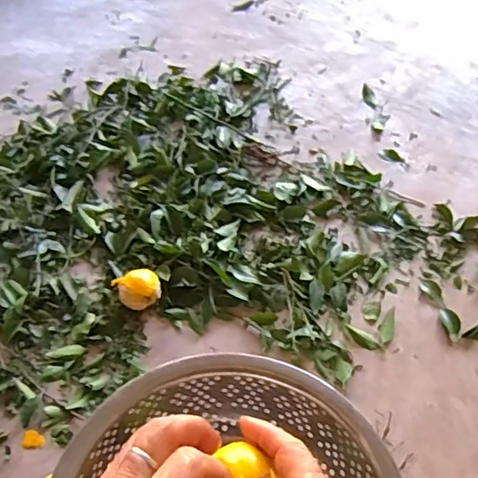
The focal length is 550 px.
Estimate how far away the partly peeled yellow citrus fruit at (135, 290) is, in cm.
90.7
